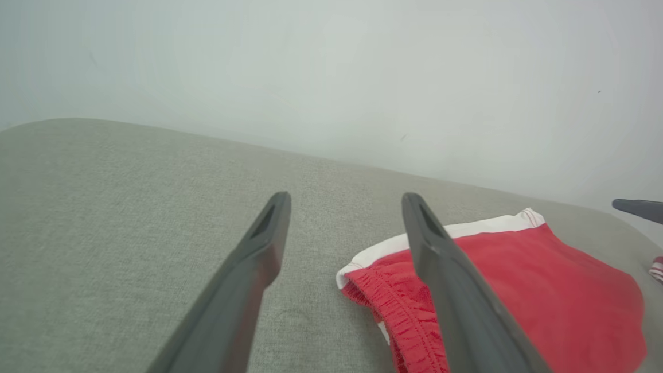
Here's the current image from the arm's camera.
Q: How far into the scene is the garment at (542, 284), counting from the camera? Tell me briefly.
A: Roughly 10.0 inches.
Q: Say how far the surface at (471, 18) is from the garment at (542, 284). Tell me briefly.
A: It comes to 17.9 inches.
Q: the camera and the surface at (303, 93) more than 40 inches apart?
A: No.
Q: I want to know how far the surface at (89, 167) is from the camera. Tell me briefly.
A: Looks like 10.8 inches.
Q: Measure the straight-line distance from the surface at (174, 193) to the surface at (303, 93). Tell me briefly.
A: That's roughly 13.2 inches.
